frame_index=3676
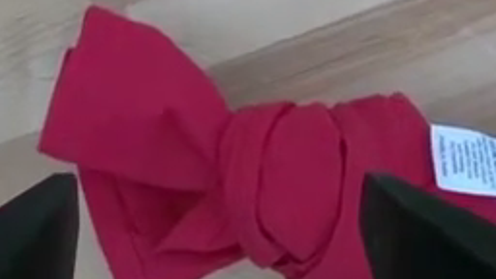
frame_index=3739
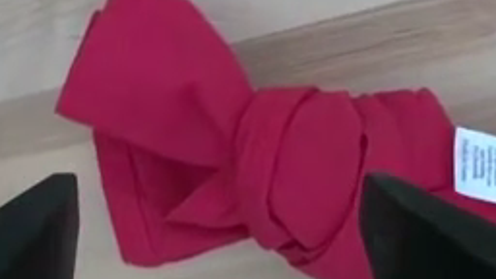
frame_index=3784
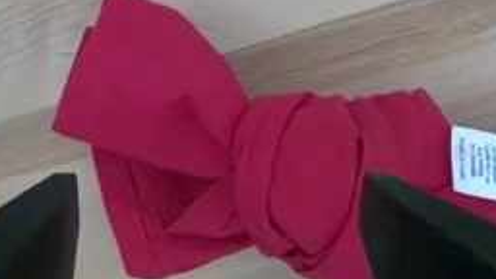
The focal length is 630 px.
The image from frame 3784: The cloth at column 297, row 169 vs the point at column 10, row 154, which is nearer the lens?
The cloth at column 297, row 169
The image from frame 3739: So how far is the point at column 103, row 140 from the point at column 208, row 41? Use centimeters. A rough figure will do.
Approx. 7 centimeters
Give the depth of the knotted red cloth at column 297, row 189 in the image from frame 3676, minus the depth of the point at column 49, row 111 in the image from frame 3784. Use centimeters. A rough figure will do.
-3 centimeters
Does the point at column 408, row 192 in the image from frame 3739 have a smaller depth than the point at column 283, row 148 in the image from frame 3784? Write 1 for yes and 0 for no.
1
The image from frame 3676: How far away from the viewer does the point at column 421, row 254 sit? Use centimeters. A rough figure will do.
Approx. 9 centimeters
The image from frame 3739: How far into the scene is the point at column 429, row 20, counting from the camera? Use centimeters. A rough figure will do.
Approx. 26 centimeters
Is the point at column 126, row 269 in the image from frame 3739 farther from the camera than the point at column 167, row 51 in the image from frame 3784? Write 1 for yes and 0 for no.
1
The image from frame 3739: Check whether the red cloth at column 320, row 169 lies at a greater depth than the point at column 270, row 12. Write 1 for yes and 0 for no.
0
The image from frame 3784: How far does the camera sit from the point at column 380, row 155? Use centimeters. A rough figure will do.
Approx. 22 centimeters
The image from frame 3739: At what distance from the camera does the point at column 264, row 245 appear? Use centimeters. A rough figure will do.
Approx. 23 centimeters
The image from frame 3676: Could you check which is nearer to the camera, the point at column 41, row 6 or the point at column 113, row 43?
The point at column 113, row 43
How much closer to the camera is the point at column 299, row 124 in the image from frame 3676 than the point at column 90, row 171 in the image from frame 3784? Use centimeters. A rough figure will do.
4 centimeters
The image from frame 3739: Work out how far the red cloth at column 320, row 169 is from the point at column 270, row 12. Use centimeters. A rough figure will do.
Approx. 7 centimeters
